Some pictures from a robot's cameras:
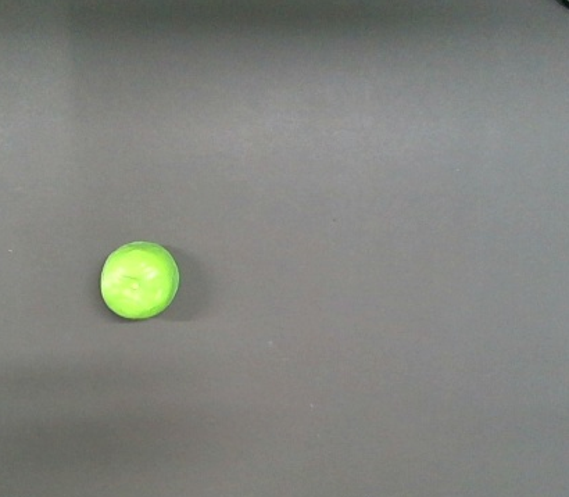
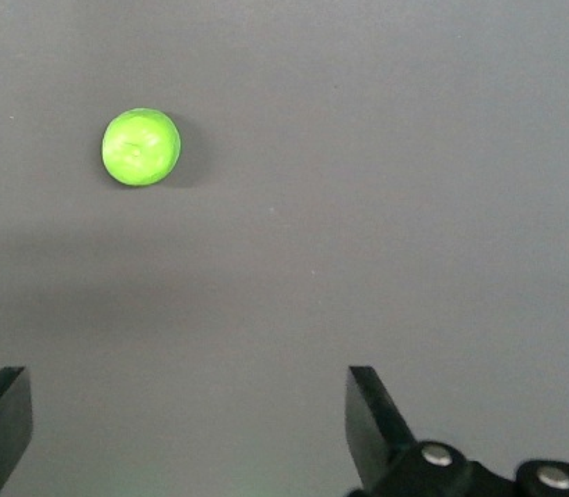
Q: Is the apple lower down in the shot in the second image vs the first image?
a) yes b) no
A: b
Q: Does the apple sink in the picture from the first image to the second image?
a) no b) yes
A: a
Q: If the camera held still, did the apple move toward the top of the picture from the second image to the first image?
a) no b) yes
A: a
